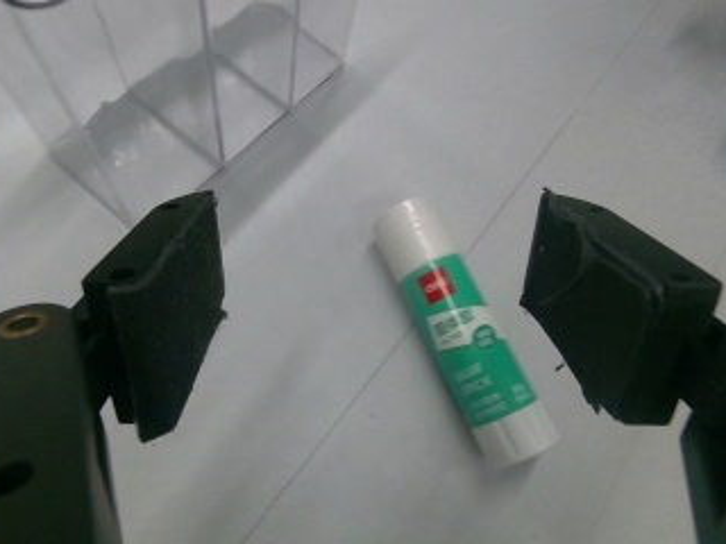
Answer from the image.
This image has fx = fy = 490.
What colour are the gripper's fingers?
Black

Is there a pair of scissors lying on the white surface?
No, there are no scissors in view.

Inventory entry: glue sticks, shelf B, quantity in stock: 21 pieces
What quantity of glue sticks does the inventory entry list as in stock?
21 pieces

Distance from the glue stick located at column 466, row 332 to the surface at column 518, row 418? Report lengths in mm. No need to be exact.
32 mm

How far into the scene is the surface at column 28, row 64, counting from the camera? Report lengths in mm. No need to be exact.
117 mm

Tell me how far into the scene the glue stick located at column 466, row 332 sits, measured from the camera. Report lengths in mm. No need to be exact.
167 mm

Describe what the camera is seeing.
Two black gripper fingers reach in from the left and right sides over a white surface. Between them lies a white and green glue stick, and a clear plastic container with dividers stands at the upper left.

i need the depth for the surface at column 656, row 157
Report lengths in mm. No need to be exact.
248 mm

